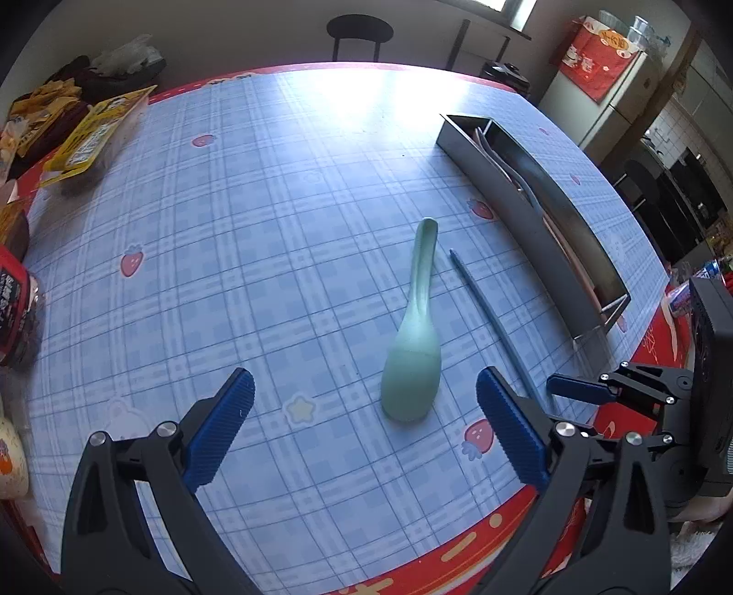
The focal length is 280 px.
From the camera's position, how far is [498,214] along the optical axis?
26.0 centimetres

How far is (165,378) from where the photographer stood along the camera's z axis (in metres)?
0.140

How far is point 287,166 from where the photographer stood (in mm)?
236

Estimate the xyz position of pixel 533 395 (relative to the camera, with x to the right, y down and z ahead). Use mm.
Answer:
(128, 78, 179)

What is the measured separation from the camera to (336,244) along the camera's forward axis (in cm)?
20.7

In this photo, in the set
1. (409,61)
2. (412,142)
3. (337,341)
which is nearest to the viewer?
(337,341)

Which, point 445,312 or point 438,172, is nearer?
point 445,312

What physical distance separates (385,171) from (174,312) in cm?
22.0

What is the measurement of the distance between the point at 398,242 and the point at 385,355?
91 mm

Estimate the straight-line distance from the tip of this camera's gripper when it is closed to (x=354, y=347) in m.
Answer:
0.045

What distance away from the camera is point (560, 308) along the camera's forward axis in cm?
21.9

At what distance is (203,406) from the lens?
77 mm

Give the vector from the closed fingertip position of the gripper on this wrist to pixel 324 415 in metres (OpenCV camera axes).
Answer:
(-0.024, 0.037, 0.023)

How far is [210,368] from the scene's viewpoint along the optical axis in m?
0.151

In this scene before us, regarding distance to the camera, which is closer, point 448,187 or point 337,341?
point 337,341

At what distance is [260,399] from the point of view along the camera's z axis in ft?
0.492

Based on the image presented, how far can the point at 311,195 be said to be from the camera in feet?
0.736

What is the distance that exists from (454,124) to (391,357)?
25.7cm

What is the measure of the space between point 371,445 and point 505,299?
0.506ft

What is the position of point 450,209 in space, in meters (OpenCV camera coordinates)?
(0.079, -0.079, 0.248)

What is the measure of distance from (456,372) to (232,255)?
17.7 centimetres

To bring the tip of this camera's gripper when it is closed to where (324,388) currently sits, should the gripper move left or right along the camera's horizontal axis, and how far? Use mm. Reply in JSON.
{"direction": "left", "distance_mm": 25}

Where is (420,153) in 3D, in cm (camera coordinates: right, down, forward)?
(6.0, -15.6, 28.2)

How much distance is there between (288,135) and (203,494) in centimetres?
32.3

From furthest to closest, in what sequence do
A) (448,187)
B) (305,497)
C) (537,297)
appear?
(448,187), (537,297), (305,497)

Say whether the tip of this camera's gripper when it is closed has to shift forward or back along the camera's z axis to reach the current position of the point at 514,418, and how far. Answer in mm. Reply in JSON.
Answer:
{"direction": "back", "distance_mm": 54}

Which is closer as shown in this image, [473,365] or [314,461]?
[314,461]
